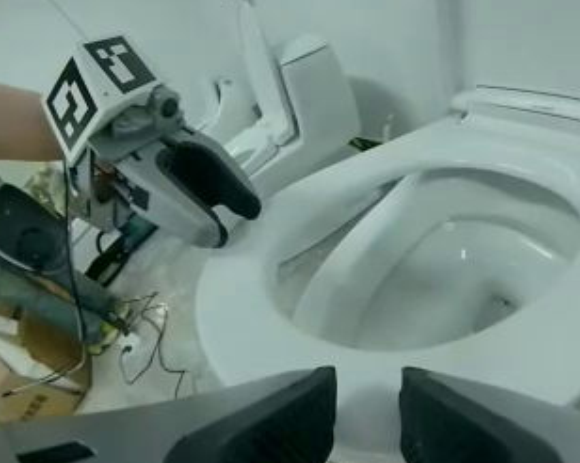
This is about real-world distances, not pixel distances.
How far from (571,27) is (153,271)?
78.17 inches

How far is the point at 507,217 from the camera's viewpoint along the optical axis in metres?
0.359

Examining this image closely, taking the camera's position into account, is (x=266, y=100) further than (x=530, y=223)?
Yes

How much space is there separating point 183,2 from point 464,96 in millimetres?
2308

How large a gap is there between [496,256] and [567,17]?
39.2 cm

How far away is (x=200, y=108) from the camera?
192.4 centimetres

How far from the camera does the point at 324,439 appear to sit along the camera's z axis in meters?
0.098

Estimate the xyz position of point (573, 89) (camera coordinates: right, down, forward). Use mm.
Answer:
(368, -200, 236)

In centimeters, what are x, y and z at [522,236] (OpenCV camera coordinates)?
(37.0, 0.9, 35.8)

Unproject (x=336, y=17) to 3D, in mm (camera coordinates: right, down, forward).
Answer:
(122, -751, 854)

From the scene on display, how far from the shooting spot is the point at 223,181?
282mm

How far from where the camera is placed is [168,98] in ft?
0.757

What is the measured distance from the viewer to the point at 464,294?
45.4 centimetres

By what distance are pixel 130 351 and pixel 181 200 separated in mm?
1437

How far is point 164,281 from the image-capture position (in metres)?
1.570

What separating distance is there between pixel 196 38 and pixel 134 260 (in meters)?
1.655

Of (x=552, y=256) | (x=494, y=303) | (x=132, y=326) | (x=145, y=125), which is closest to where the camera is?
(x=145, y=125)

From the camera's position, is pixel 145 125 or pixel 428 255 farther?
pixel 428 255

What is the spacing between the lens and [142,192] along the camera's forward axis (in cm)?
19.7

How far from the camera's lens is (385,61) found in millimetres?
810

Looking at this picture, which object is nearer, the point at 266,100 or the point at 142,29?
the point at 266,100

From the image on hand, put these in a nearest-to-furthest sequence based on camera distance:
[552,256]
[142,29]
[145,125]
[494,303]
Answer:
1. [145,125]
2. [552,256]
3. [494,303]
4. [142,29]

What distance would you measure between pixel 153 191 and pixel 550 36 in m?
0.487
